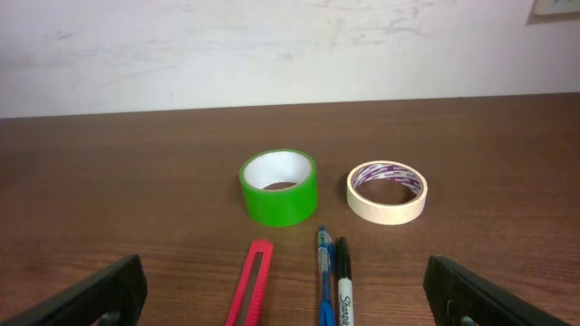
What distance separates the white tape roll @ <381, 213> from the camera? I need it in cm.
31.9
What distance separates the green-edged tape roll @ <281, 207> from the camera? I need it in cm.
32.2
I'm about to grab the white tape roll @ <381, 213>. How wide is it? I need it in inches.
3.4
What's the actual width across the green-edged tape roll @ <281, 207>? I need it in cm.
8.2
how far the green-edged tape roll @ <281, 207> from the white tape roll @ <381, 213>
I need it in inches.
4.3
